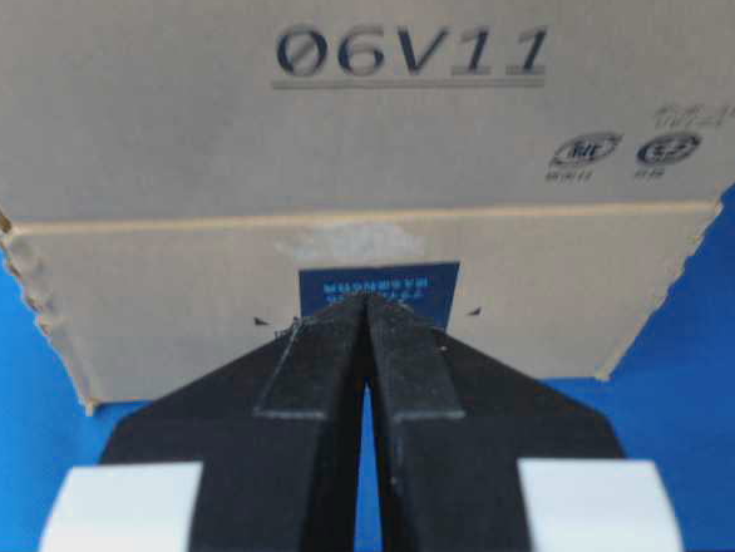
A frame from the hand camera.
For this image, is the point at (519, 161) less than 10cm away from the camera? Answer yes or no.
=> No.
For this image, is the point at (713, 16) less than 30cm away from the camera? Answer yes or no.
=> Yes.
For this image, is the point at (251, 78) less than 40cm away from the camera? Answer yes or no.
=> Yes.
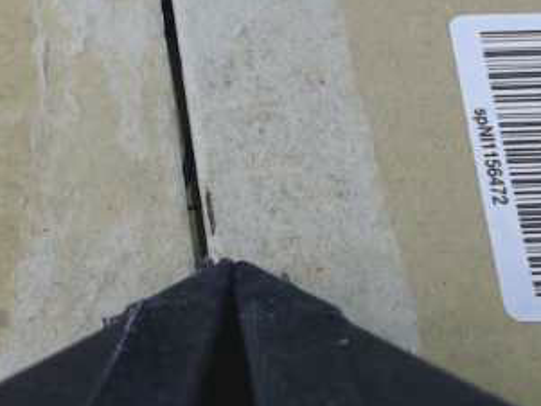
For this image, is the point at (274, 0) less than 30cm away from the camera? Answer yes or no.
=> Yes.
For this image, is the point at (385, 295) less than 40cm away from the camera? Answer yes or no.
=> Yes.
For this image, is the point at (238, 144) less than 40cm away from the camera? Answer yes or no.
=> Yes.
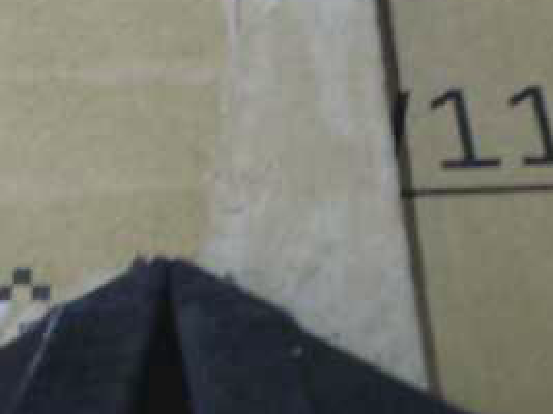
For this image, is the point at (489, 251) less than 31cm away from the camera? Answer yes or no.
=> Yes.
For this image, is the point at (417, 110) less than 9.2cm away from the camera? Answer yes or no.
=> No.
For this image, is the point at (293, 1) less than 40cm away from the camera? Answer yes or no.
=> Yes.
